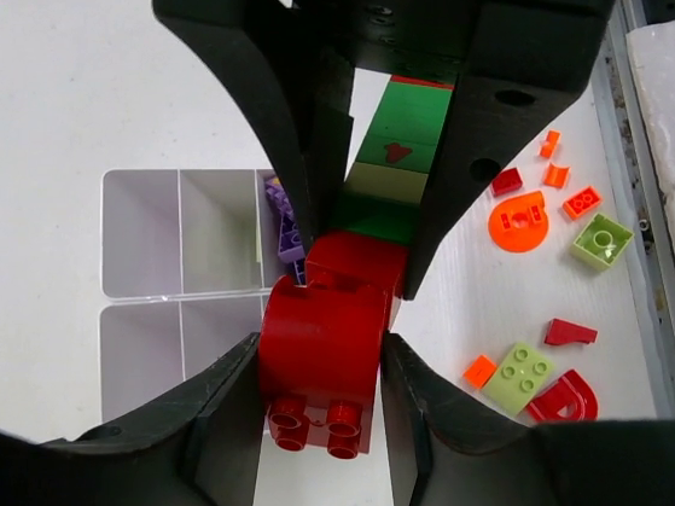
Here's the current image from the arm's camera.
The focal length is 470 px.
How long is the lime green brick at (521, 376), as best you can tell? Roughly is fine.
2 in.
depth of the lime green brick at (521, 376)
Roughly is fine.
14 in.
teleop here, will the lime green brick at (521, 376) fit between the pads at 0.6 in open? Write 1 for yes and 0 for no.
0
